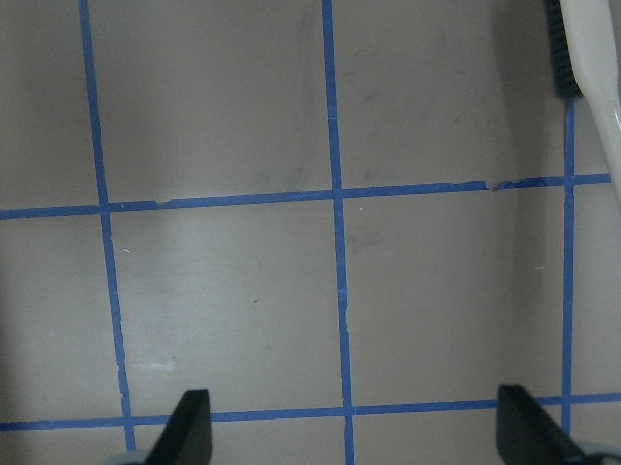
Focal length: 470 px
Operator: What's the depth of the spot at (237, 424) in this frame? Report lengths in mm. A rough figure will do. Spell it out.
Robot: five hundred twenty-five millimetres
Operator: distance from camera to the spot at (223, 408)? Report lengths in mm. A rough figure will do. Spell it out.
Robot: five hundred twenty-three millimetres
Operator: How far is the spot at (595, 235) from where the picture was taken? Report lengths in mm. A rough figure will do. Spell it out.
Robot: four hundred seventy-nine millimetres
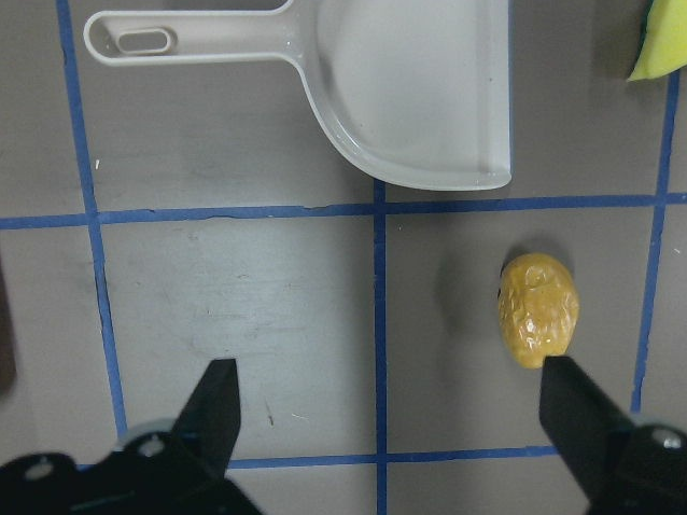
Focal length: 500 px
Operator: What's the depth of the spot at (83, 333) in this frame? Report lengths in mm. A rough figure will do. Spell it out.
Robot: four hundred thirty-three millimetres
Operator: distance from camera to the spot at (233, 105)? Report lengths in mm. A rough figure will do. Spell it out.
Robot: four hundred ten millimetres
Operator: How far is the spot at (631, 273) from where the picture was taken? Report lengths in mm. A rough figure will do. Spell it out.
Robot: four hundred thirty millimetres
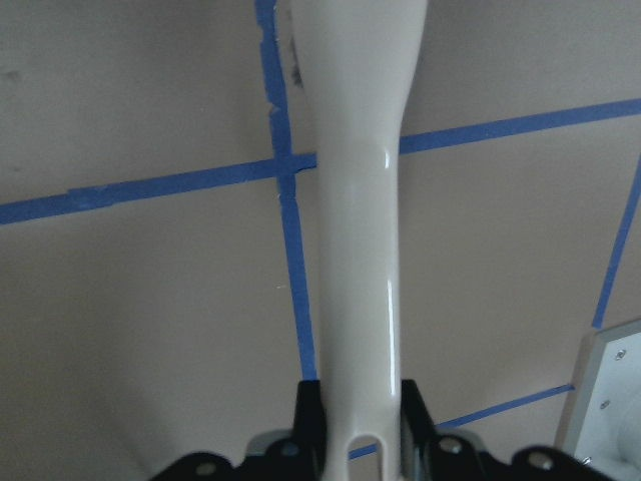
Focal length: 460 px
Operator: What's the depth of the spot at (555, 431) in this frame? Report lengths in mm. A rough figure will do. Spell it out.
Robot: four hundred thirty-nine millimetres
Operator: distance from camera to the spot at (330, 274)? Report lengths in mm. A rough figure will do. Spell it out.
Robot: one hundred thirty-two millimetres
Operator: How far is the spot at (56, 373) from where the picture was taken? Report lengths in mm. A rough figure will do. Spell it out.
Robot: two hundred fifty-five millimetres
